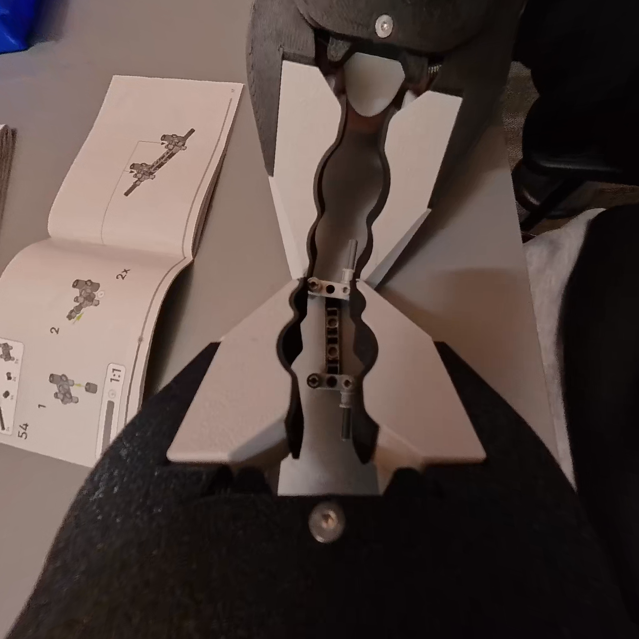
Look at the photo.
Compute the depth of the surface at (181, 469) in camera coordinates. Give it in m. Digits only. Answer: 0.063
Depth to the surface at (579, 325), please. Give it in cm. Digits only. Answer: 18.9
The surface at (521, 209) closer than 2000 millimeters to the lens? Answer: yep
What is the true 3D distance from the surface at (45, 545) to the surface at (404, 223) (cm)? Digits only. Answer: 25.2
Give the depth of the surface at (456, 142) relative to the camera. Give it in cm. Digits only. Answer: 11.6
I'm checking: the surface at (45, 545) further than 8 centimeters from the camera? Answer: yep
